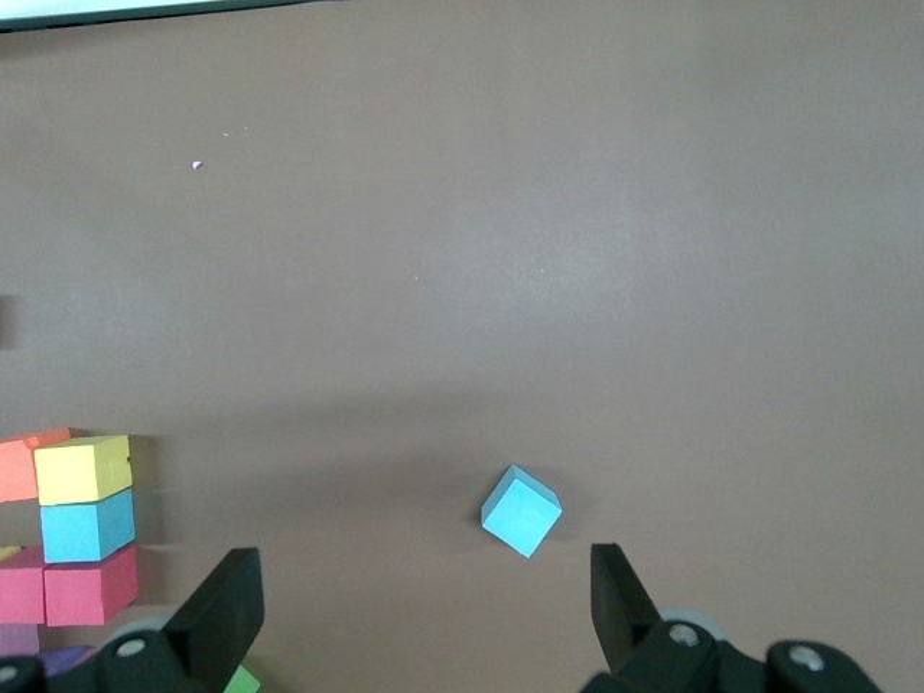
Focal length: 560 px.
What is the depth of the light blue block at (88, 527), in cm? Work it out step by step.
Physical size: about 6.0 cm
Opposite edges: (83, 503), (95, 560)
Apparent size = sqrt((95 - 83)^2 + (560 - 503)^2) = 58 px
Distance = focal length * physical size / apparent size = 560 * 6.0 / 58 = 57.9 cm
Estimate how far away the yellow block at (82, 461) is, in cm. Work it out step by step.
Physical size: about 6.4 cm
Opposite edges: (80, 439), (86, 501)
Apparent size = sqrt((86 - 80)^2 + (501 - 439)^2) = 62 px
Distance = focal length * physical size / apparent size = 560 * 6.4 / 62 = 57.8 cm
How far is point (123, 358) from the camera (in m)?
0.622
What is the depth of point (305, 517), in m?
0.627
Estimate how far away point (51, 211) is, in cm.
61.5
